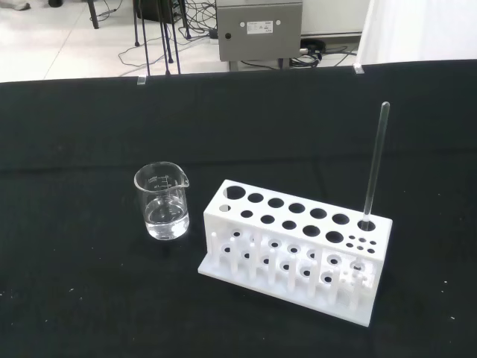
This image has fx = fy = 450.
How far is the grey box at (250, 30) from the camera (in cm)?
240.4
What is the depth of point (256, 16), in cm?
236.8
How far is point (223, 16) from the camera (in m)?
2.358
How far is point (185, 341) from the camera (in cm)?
54.5
